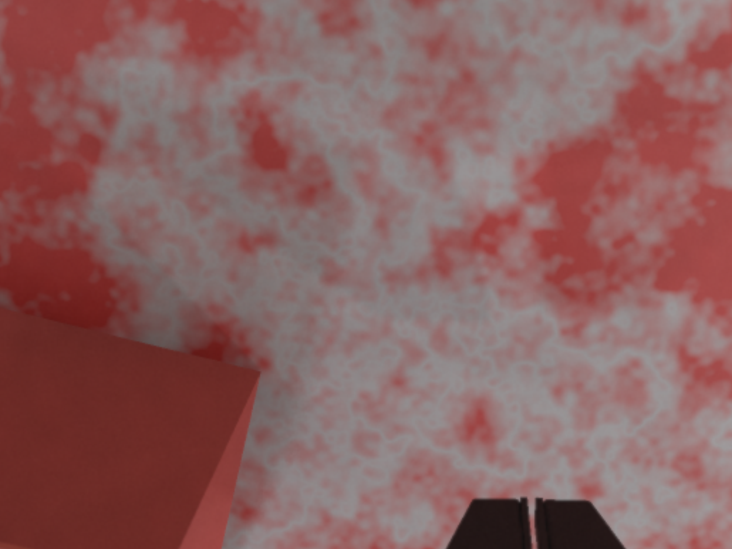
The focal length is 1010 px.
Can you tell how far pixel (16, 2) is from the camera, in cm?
about 15.2 cm
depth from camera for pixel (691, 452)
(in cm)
about 16.6 cm
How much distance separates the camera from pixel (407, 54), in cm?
about 14.9 cm
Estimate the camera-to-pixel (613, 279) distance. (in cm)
about 15.7 cm
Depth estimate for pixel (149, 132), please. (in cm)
about 15.6 cm
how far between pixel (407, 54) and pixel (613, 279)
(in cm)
about 4.7 cm
